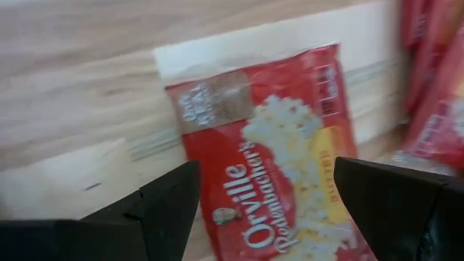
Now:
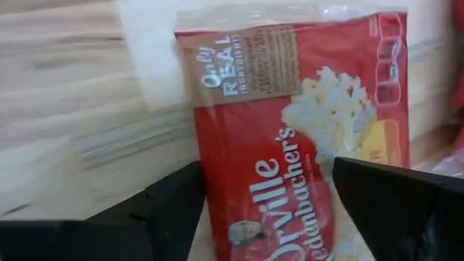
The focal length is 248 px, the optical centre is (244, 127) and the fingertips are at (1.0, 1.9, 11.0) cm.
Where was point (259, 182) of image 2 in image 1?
[231, 181]
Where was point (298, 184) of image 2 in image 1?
[263, 181]
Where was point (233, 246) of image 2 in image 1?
[217, 225]
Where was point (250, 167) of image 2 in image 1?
[222, 171]
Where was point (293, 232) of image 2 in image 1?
[262, 215]
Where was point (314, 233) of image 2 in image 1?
[279, 216]
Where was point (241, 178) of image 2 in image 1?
[217, 179]
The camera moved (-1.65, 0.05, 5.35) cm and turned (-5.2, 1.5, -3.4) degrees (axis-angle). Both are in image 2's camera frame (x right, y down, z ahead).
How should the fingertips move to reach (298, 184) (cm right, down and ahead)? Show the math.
In image 1: (263, 181)
Lens distortion: small
Corrected for the turn = (263, 181) rotated by (5.2, -1.5, 3.4) degrees = (254, 159)
Shift in x = 254 - 298 = -44 px
Pixels from centre = 254 - 244 = 10 px
Depth = (focal length × move right - pixels from centre × move ahead) / shift = (248 × (-1.65) - 10 × 5.35) / (-44) = (-409.2 - 53.5) / (-44) = -462.7 / (-44) = 10.5 cm
Right of the camera = (x - centre x) × depth / focal length = (298 - 244) × 10.5 / 248 = 2.3 cm
Down from the camera = (y - centre y) × depth / focal length = (184 - 127) × 10.5 / 248 = 2.4 cm
Offset = (right, down, depth) - fingertips = (2.3, 2.4, 10.5) - (1.0, 1.9, 11.0) = (1.3, 0.5, -0.5) cm
Between the fingers? yes
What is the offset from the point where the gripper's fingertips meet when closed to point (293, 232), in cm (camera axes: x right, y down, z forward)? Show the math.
In image 1: (262, 215)
Lens distortion: small
Corrected for the turn = (262, 215) rotated by (5.2, -1.5, 3.4) degrees = (251, 191)
Shift in x = 251 - 293 = -42 px
Pixels from centre = 251 - 244 = 7 px
Depth = (focal length × move right - pixels from centre × move ahead) / shift = (248 × (-1.65) - 7 × 5.35) / (-42) = (-409.2 - 37.45) / (-42) = -446.65 / (-42) = 10.6 cm
Right of the camera = (x - centre x) × depth / focal length = (293 - 244) × 10.6 / 248 = 2.1 cm
Down from the camera = (y - centre y) × depth / focal length = (232 - 127) × 10.6 / 248 = 4.5 cm
Offset = (right, down, depth) - fingertips = (2.1, 4.5, 10.6) - (1.0, 1.9, 11.0) = (1.1, 2.6, -0.4) cm
Between the fingers? no
